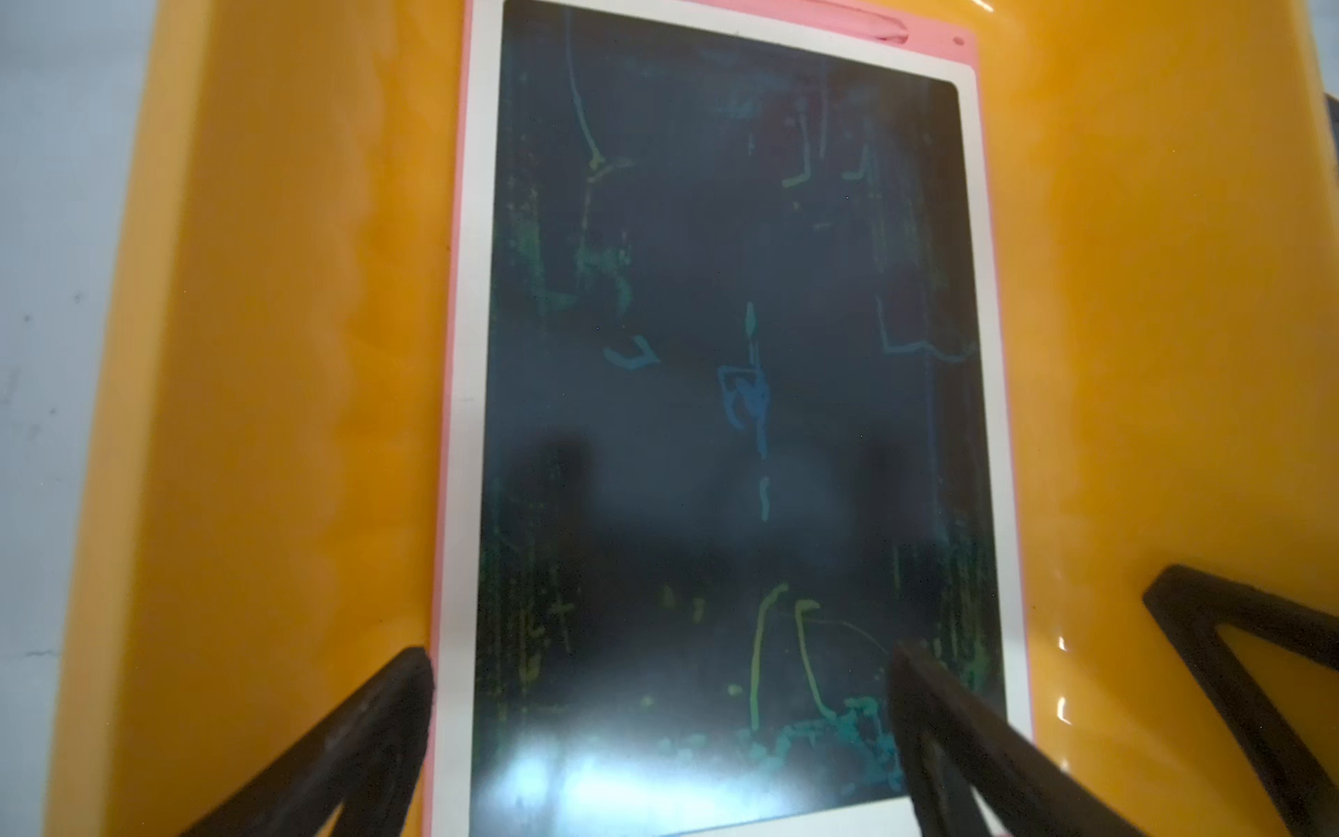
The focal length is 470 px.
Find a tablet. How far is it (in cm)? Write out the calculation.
Pixel: (725, 363)
Edges: (446, 418), (1005, 418)
Apparent size = 1005 - 446 = 559 px
Actual size: about 18.0 cm
Distance = focal length * actual size / apparent size = 470 * 18.0 / 559 = 15.1 cm
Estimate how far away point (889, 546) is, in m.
0.15
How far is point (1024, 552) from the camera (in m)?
0.16
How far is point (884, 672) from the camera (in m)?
0.14
